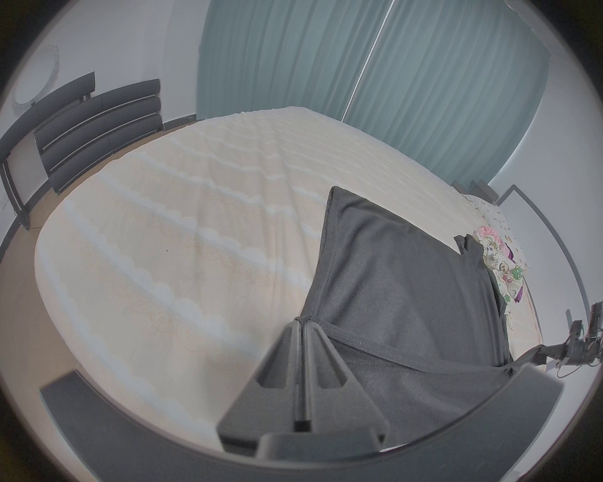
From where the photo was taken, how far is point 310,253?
189mm

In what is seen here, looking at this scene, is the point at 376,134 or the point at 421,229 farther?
the point at 376,134

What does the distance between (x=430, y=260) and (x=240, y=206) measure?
0.32m

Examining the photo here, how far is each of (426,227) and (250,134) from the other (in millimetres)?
504

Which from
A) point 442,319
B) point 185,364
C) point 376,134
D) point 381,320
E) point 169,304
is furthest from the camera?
point 376,134

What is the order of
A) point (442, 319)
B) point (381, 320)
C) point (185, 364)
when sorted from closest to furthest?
point (185, 364) → point (381, 320) → point (442, 319)

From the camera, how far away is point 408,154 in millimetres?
1244

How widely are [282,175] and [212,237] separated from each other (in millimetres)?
169

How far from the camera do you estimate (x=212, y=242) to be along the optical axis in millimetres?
160

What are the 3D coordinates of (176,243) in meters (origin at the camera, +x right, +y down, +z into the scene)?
(-0.129, 0.002, 0.146)

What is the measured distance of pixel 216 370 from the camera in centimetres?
9.4

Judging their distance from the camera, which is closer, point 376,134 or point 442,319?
point 442,319

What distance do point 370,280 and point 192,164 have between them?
1.089 ft

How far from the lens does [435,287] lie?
0.21m

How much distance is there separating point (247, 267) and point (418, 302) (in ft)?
0.71

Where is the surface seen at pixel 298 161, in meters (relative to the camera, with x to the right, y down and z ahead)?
(-0.004, -0.173, 0.334)

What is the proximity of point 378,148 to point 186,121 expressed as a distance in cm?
206.5

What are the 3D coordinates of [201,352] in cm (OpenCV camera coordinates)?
(-7.5, 8.5, 9.8)

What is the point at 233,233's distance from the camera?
174 mm

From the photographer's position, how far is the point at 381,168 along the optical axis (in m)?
0.49

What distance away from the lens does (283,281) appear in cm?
15.6

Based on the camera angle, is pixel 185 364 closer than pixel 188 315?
Yes

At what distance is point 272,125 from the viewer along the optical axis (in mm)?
473
